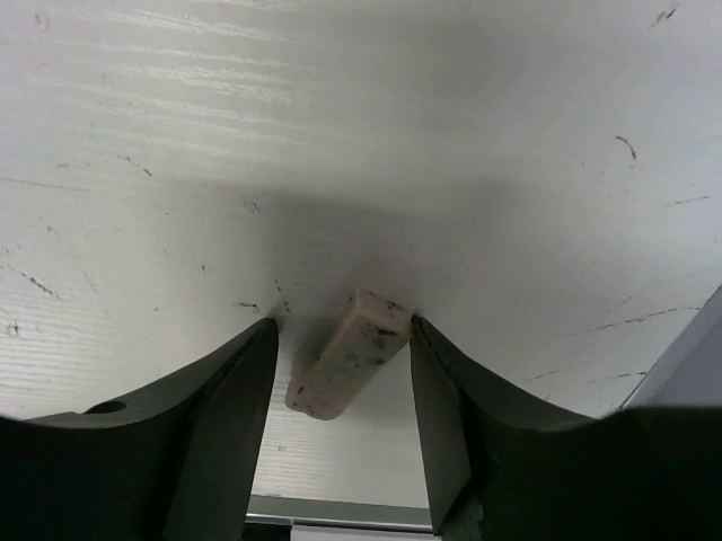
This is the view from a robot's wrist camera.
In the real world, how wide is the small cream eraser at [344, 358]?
about 0.020 metres
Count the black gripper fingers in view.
Two
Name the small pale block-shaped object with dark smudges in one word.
Eraser
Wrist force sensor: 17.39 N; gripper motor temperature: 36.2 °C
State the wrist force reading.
17.39 N
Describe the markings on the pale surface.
It has scattered dark scuffs and scratches.
